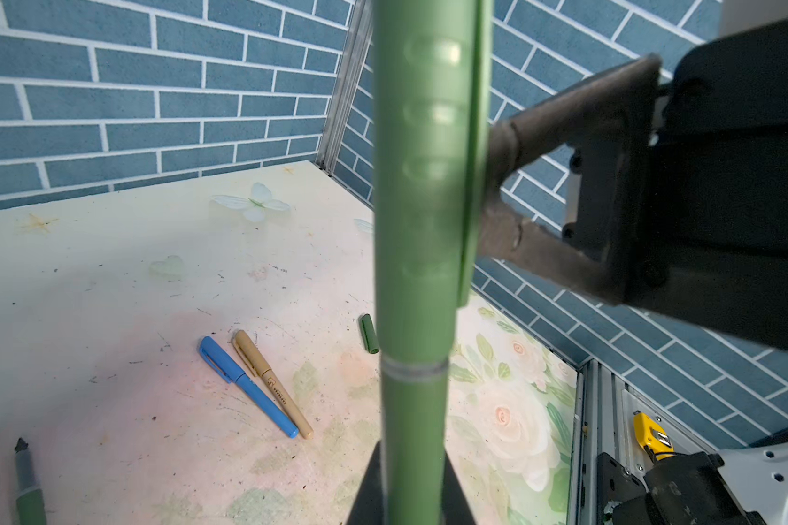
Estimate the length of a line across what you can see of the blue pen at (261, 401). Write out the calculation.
Real size ≈ 13.4 cm
Endpoints: (201, 341), (295, 436)
Apparent size = sqrt((295 - 201)^2 + (436 - 341)^2) = 134 px
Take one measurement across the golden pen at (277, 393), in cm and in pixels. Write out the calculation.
Real size ≈ 13.3 cm
Endpoints: (235, 334), (309, 438)
Apparent size = sqrt((309 - 235)^2 + (438 - 334)^2) = 128 px
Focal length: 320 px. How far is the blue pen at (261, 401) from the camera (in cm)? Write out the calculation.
Distance = focal length * real size / apparent size = 320 * 13.4 / 134 = 32.0 cm
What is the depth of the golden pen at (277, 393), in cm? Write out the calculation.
Distance = focal length * real size / apparent size = 320 * 13.3 / 128 = 33.2 cm
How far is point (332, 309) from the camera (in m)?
0.441
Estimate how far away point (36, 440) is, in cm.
23.7
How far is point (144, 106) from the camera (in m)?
0.403
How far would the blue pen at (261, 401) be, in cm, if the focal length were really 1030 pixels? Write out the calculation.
Distance = focal length * real size / apparent size = 1030 * 13.4 / 134 = 103.0 cm
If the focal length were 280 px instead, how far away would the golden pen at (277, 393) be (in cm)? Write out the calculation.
Distance = focal length * real size / apparent size = 280 * 13.3 / 128 = 29.1 cm
